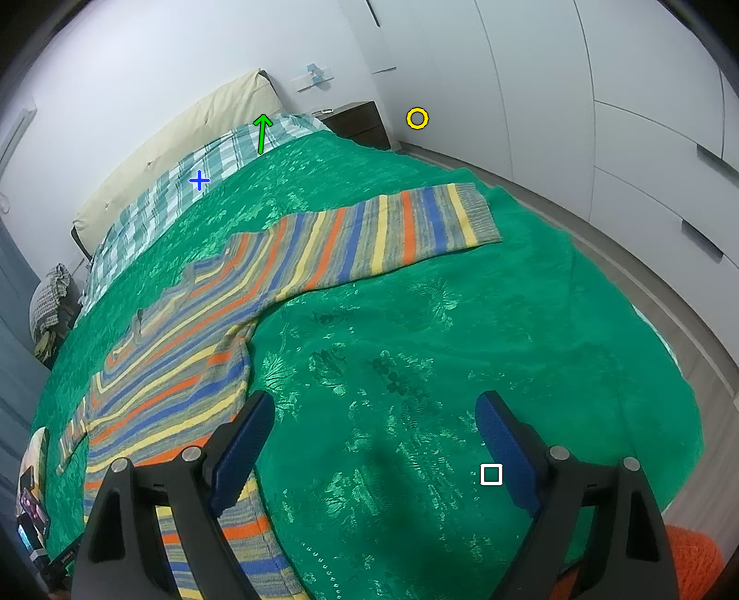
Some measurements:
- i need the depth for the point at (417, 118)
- 126.6 cm.
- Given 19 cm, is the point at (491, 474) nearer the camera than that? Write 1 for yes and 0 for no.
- 1
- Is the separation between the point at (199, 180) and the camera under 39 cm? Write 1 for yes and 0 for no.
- 0
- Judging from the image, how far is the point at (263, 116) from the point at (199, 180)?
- 53.4 cm.
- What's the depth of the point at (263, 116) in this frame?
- 114.1 cm.
